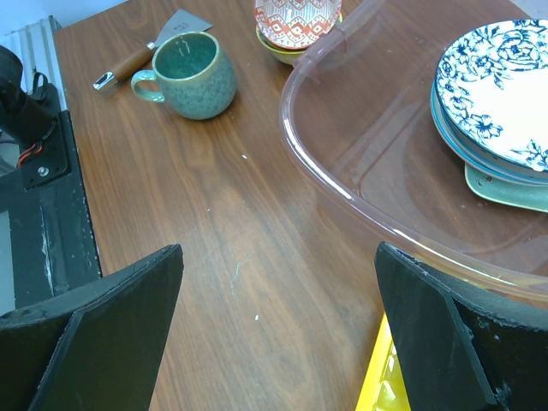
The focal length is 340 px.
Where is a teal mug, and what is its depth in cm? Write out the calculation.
Position in the image: (183, 68)
Edge pixels: (157, 50), (224, 109)
Apparent span = sqrt((224 - 157)^2 + (109 - 50)^2) = 89 px
Physical span ≈ 11.7 cm
Distance from the camera = focal length * physical span / apparent span = 340 * 11.7 / 89 = 44.7 cm
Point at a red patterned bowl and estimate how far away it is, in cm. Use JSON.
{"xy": [292, 25], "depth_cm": 49.1}
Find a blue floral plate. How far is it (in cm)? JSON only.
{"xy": [491, 76], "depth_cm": 37.8}
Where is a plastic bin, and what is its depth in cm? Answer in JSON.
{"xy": [362, 137], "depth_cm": 45.3}
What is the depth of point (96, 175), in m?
0.49
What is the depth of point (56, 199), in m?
0.47
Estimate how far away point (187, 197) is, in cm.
45.2
